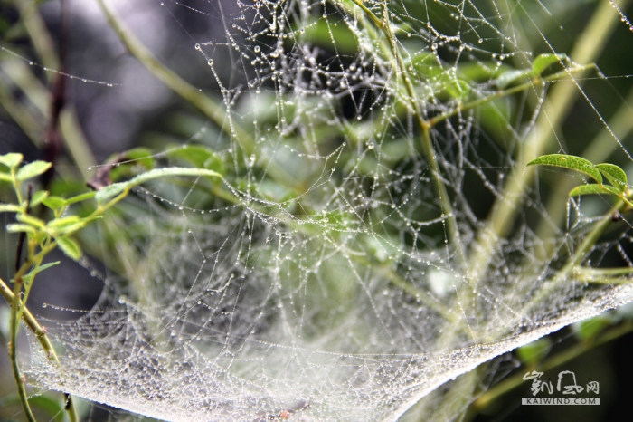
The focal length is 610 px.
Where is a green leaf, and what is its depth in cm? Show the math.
Location: (150, 177)
Edge pixels: (95, 195), (219, 173)
Span in pixels = sqrt((219 - 95)**2 + (195 - 173)**2) = 126 px
True span ~ 4.0 cm
Depth = focal length * true span / span in pixels = 610 * 4.0 / 126 = 19.4 cm
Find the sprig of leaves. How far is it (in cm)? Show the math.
Location: (592, 173)
Edge pixels: (534, 158), (630, 192)
Span in pixels = sqrt((630 - 534)**2 + (192 - 158)**2) = 102 px
True span ~ 3.3 cm
Depth = focal length * true span / span in pixels = 610 * 3.3 / 102 = 19.7 cm
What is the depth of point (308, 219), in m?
0.304
